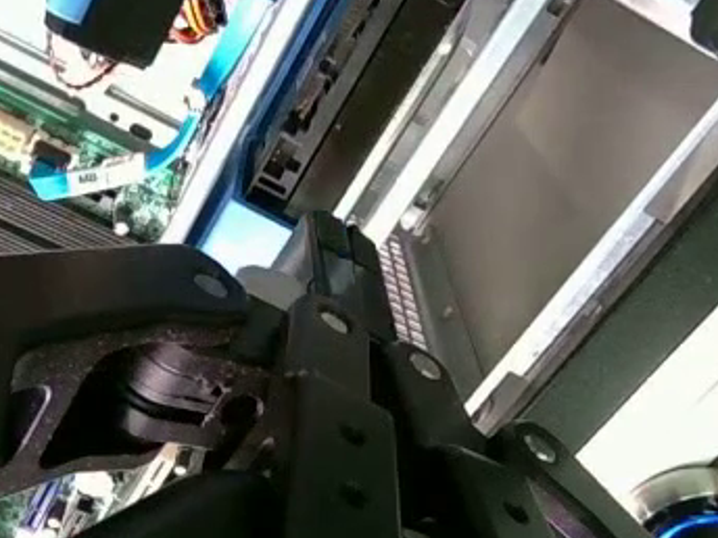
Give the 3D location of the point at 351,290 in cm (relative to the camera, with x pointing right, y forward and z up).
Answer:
(-0.1, 14.0, -0.4)

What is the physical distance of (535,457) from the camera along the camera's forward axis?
0.119 meters

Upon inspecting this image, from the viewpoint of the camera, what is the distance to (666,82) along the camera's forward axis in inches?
8.51

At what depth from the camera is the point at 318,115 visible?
0.563ft

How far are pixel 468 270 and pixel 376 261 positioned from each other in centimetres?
13.8

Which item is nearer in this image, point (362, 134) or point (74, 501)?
point (362, 134)

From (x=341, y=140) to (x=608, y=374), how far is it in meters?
0.076

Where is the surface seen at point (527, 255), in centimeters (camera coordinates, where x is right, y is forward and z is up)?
(4.9, 25.2, 0.4)

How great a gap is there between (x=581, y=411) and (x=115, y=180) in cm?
16.1

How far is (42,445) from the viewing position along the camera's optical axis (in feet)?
0.311

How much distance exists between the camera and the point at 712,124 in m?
0.163

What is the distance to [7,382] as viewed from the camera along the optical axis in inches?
3.00

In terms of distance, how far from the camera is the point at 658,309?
0.573 ft

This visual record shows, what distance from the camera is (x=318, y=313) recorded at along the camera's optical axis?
119 mm

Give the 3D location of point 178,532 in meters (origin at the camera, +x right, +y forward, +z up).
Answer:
(-0.017, 0.077, -0.025)

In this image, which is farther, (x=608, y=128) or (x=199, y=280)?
(x=608, y=128)

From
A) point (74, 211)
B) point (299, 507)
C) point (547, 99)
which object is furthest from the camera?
point (74, 211)

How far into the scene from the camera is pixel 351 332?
0.399 feet

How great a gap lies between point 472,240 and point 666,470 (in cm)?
21.0

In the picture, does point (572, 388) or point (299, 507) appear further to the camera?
point (572, 388)

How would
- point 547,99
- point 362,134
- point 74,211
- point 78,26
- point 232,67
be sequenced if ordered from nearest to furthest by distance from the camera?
point 78,26, point 362,134, point 232,67, point 547,99, point 74,211

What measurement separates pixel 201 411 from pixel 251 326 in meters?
0.015

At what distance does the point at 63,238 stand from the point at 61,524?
163 mm
